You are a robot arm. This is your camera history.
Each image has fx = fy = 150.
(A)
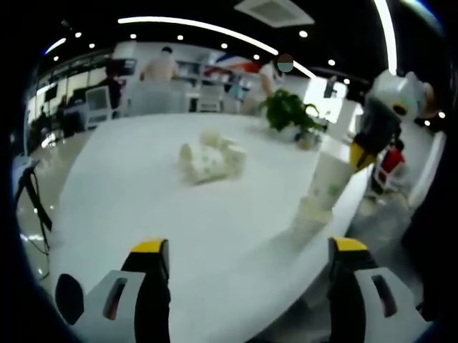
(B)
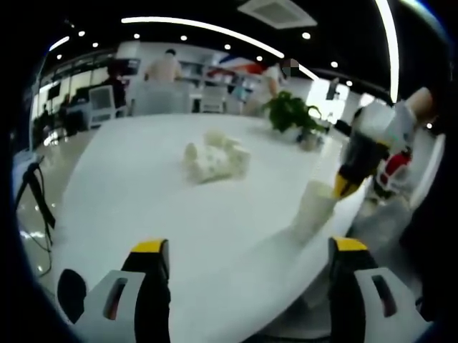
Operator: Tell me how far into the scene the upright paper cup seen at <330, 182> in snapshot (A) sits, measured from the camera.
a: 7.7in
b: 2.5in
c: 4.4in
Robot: a: 7.7in
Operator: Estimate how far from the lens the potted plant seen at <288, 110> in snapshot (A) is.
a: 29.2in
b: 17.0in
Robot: a: 29.2in
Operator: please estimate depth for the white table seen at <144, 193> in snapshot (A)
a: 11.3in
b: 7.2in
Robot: a: 11.3in
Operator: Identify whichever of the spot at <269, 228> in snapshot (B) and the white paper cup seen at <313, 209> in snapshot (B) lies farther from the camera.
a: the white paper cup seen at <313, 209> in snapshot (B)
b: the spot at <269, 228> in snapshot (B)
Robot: b: the spot at <269, 228> in snapshot (B)
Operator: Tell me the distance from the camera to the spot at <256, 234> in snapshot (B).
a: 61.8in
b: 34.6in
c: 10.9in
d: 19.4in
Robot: c: 10.9in
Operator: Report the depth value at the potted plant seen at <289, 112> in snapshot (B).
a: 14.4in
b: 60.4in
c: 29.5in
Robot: c: 29.5in
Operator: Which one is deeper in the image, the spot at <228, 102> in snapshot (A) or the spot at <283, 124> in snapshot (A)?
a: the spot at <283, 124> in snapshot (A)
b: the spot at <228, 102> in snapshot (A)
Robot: b: the spot at <228, 102> in snapshot (A)
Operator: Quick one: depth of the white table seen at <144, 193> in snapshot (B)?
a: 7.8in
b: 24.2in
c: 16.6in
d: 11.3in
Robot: d: 11.3in
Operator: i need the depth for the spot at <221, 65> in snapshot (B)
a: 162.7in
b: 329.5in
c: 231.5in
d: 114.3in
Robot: a: 162.7in
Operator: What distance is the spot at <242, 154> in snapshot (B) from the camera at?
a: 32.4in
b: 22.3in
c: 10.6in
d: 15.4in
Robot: d: 15.4in
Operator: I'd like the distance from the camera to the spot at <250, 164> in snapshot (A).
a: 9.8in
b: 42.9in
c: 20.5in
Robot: c: 20.5in
